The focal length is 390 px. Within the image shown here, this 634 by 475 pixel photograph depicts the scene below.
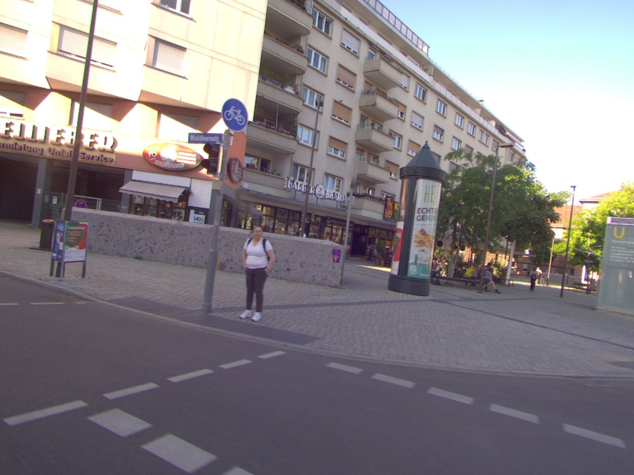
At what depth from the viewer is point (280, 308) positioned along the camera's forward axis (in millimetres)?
9469

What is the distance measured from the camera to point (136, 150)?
20.4m

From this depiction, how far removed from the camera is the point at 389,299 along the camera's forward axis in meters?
13.2

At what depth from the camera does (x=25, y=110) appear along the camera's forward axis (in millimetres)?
20520

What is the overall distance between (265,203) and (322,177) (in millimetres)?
5809

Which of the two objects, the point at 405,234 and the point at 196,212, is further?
the point at 196,212

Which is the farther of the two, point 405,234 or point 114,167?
point 114,167

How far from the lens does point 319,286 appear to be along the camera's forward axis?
13057mm

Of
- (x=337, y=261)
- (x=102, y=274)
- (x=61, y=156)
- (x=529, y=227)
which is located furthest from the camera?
(x=529, y=227)

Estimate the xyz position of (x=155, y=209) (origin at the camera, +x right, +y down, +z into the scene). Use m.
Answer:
(-8.42, -1.36, 20.67)

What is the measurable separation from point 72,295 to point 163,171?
517 inches

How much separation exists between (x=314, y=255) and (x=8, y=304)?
8086 millimetres

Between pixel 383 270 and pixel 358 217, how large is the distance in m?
4.68

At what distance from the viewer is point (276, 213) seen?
27.6 m

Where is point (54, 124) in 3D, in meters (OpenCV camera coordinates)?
(-13.35, -5.56, 20.49)

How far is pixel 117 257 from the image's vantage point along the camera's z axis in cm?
1320

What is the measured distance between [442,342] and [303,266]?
6.02 meters

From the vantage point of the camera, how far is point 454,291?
20278 millimetres

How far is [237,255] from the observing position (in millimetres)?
13157

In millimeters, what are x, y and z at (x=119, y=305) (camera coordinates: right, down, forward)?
(-3976, 1327, 7972)

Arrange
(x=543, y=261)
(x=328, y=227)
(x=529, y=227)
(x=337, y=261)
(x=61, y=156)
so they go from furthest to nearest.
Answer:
(x=543, y=261) > (x=328, y=227) > (x=529, y=227) > (x=61, y=156) > (x=337, y=261)

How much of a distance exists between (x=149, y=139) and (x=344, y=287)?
13044mm

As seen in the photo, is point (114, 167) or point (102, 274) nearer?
point (102, 274)
